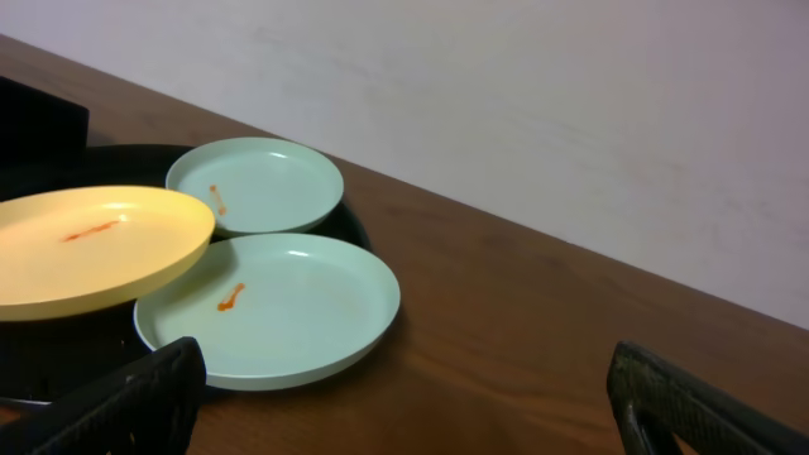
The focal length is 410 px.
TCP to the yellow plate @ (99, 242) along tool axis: 22.0 centimeters.
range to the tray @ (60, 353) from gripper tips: 27.6 centimeters.
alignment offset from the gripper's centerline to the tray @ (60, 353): Left by 21.8 centimeters and down by 11.0 centimeters.
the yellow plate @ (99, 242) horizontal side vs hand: Left.
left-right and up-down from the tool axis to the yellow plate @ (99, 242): Left by 24.5 centimeters and down by 7.7 centimeters.
